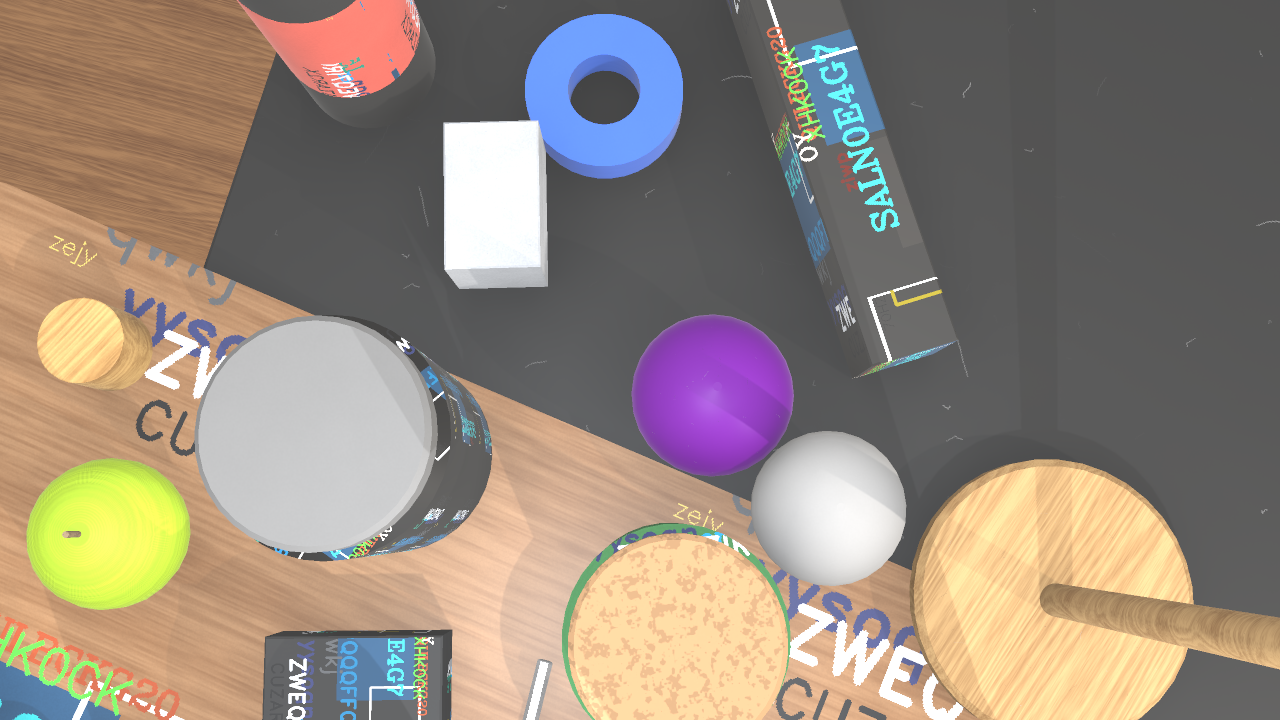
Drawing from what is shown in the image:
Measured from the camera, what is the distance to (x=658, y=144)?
0.52 metres

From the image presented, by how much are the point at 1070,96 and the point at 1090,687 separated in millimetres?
261

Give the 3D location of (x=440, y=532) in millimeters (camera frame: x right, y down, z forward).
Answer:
(-80, 69, 476)

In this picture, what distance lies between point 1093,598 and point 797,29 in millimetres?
257

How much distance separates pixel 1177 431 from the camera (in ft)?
1.71

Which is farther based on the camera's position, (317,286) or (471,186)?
(317,286)

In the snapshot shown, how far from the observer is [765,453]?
1.571 ft

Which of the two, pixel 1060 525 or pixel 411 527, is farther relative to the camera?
pixel 1060 525

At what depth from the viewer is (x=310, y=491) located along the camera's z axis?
1.236ft

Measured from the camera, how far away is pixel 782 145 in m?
0.52

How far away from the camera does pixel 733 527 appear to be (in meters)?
0.51

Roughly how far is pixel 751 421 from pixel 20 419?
0.32 meters

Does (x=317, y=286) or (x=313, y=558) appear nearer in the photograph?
(x=313, y=558)

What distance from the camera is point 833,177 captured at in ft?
1.61

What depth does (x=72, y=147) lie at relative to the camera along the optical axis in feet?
4.91

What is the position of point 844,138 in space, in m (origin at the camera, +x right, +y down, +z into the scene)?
(0.085, -0.092, 0.495)

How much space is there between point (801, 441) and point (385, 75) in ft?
0.75
